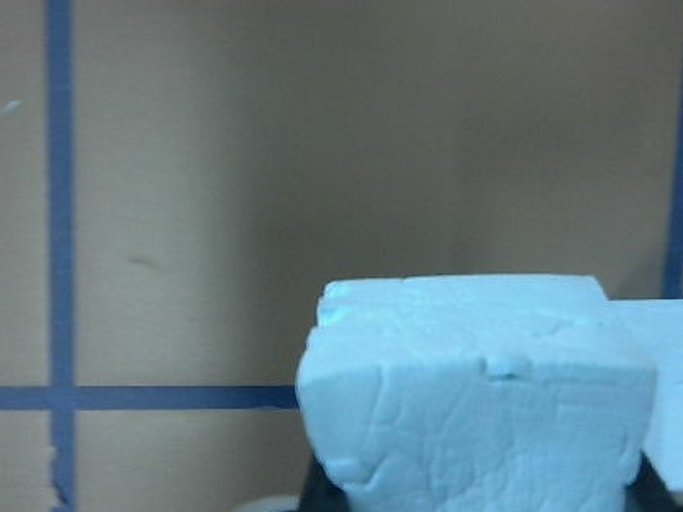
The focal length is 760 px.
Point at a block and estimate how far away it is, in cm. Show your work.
Location: (477, 404)
Endpoints: (305, 423), (646, 423)
Apparent span = 646 - 305 = 341 px
Physical span: about 6.1 cm
Distance = focal length * physical span / apparent span = 760 * 6.1 / 341 = 13.6 cm
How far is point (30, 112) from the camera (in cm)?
27.8
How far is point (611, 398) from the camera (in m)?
0.135
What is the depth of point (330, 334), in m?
0.146
